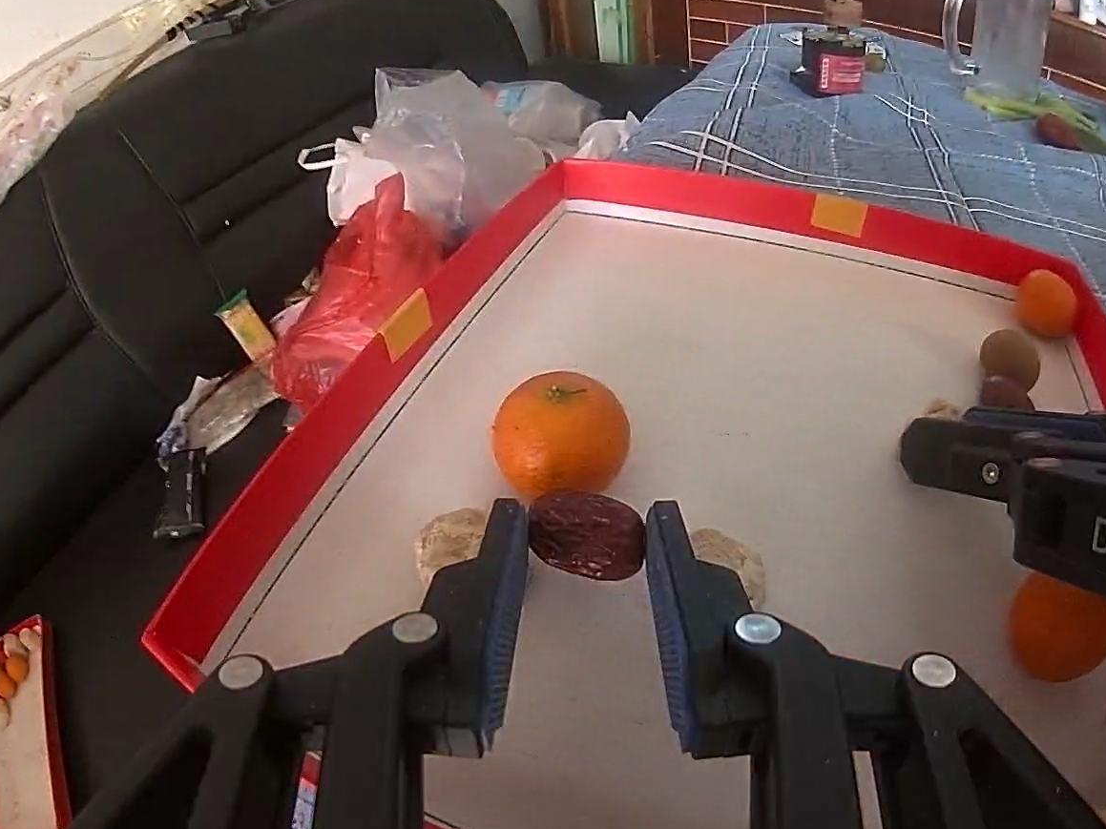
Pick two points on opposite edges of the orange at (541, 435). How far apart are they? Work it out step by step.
Physical size ~ 3.4 cm
Edge pixels: (491, 440), (629, 427)
Size in the image = sqrt((629 - 491)**2 + (440 - 427)**2) = 139 px
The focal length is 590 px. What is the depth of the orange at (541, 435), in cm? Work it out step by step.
Distance from the camera = focal length * physical size / size in the image = 590 * 3.4 / 139 = 14.4 cm
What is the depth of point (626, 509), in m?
0.12
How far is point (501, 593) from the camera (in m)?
0.09
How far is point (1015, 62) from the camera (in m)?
0.39
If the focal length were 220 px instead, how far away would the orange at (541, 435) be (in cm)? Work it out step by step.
Distance from the camera = focal length * physical size / size in the image = 220 * 3.4 / 139 = 5.4 cm
